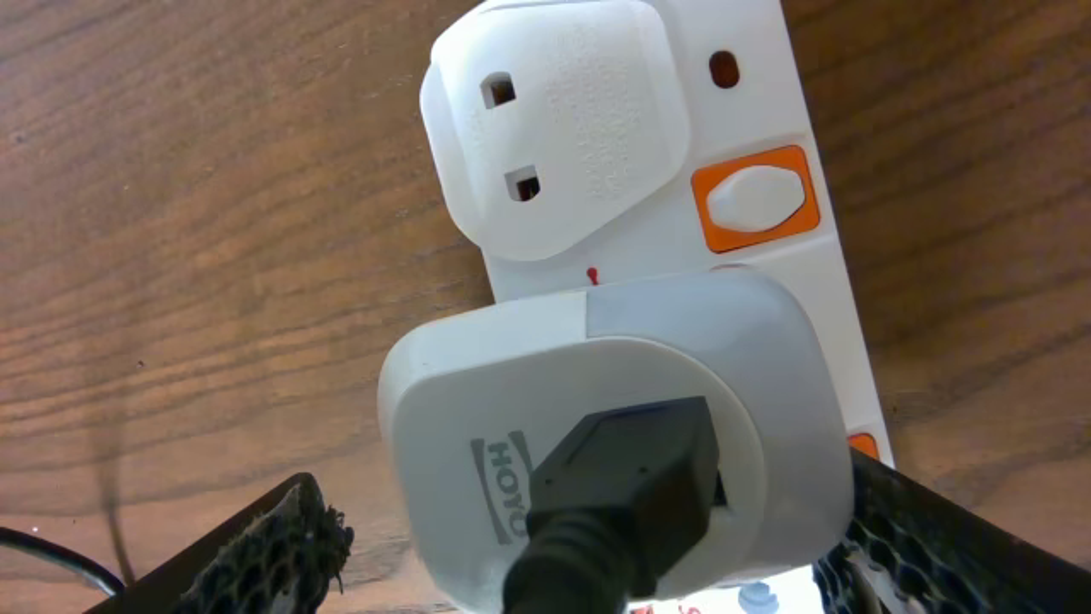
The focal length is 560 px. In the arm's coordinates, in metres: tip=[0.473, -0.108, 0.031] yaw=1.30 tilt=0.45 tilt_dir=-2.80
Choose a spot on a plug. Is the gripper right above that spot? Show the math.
Plug: at (554, 104)
Spot straight below the gripper: (539, 507)
Error right in the image ≈ 0.000 m
Error up in the image ≈ 0.071 m
Image right, in the arm's axes = (cos(yaw), sin(yaw)) = (cos(1.30), sin(1.30)) = (0.267, 0.964)
Image up, in the arm's axes = (-sin(yaw), cos(yaw)) = (-0.964, 0.267)
Move = error right × image right + error up × image up = 0.000 × (0.267, 0.964) + 0.071 × (-0.964, 0.267) = (-0.068, 0.019) m
Target = tip + move = (0.473, -0.108) + (-0.068, 0.019) = (0.405, -0.089) m
Distance to move = √((-0.068)² + 0.019²) = 0.071 m
Lined up (within 0.02 m)? 0.071 ≥ 0.02, so no
